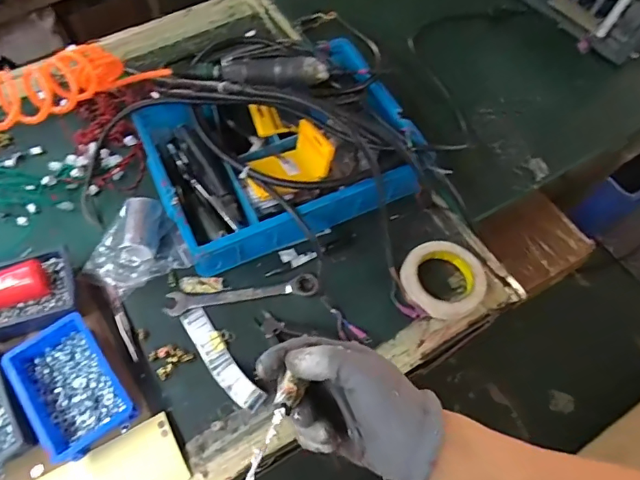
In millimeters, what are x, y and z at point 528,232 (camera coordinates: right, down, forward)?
(484, -17, 1149)

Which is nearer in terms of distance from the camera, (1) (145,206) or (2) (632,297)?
(1) (145,206)

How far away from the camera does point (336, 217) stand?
2.309 ft

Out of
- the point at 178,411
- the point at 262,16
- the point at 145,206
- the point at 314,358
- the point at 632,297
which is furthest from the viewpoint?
the point at 632,297

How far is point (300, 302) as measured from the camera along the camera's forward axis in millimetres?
633

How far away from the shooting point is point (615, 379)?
5.106 feet

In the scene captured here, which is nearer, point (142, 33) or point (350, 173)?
point (350, 173)

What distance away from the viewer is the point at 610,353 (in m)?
1.566

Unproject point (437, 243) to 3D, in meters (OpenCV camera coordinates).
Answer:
(0.164, 0.005, 0.682)

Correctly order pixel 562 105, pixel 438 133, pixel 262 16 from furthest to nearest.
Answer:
pixel 562 105
pixel 262 16
pixel 438 133

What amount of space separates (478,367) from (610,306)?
49.3 centimetres

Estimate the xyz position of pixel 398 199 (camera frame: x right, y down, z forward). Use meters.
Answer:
(0.116, -0.061, 0.719)

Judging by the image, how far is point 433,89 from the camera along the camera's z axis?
2.686ft

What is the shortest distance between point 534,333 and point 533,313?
0.226 feet

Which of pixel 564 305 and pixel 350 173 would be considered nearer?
pixel 350 173

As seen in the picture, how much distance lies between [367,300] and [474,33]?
24.23 inches

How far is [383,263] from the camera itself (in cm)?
68.2

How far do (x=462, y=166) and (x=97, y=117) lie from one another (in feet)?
1.912

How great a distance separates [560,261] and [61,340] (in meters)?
1.054

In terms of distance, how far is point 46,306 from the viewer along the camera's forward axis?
57.0 cm

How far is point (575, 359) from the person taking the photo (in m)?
1.620

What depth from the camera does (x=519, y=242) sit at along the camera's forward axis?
1137 mm

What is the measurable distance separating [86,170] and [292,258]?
335 mm
